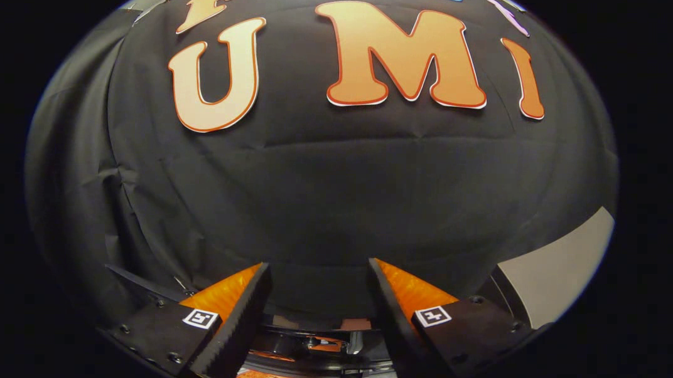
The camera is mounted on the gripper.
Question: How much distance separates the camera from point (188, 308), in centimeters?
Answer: 6.2 centimeters

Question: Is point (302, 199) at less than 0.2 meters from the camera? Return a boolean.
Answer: False

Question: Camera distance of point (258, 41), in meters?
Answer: 0.322 meters

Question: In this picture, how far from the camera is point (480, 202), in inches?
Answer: 17.7 inches

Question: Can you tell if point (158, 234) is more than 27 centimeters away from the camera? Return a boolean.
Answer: True

